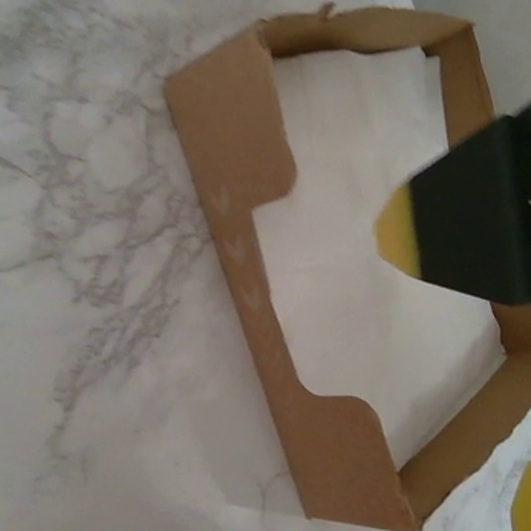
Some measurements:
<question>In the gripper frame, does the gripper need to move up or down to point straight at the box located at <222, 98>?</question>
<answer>up</answer>
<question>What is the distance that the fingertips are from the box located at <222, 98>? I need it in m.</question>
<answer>0.171 m</answer>
